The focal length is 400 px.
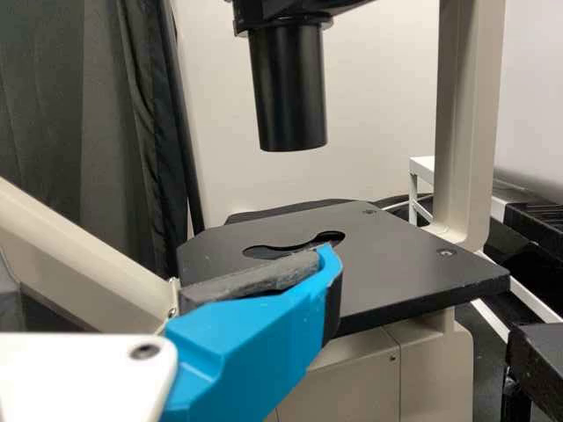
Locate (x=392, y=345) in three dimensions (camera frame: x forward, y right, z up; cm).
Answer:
(25.9, 7.4, -8.9)

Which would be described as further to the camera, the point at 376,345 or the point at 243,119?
the point at 243,119

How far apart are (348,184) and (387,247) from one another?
0.66m

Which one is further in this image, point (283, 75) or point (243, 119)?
point (243, 119)

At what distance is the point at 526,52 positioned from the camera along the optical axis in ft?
1.24

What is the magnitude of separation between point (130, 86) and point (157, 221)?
0.977 feet

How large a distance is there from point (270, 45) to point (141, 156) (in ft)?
2.33

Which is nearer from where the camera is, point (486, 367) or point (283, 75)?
point (283, 75)

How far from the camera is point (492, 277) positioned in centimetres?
22.0

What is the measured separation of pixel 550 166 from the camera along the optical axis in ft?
1.18

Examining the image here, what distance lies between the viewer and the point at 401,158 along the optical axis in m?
0.90

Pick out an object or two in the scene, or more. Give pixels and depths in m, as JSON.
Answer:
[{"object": "microscope stage", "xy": [395, 274], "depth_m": 0.232}, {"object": "dark barrel", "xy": [288, 93], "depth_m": 0.226}, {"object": "upright pillar", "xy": [470, 114], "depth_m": 0.265}]

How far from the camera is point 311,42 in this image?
0.728 feet

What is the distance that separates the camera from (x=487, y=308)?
0.48 metres

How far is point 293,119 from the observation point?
0.23 meters

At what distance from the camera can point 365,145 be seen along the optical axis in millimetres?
888

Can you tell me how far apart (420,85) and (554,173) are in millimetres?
564

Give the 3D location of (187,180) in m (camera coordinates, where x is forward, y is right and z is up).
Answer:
(0.888, -0.203, 0.061)
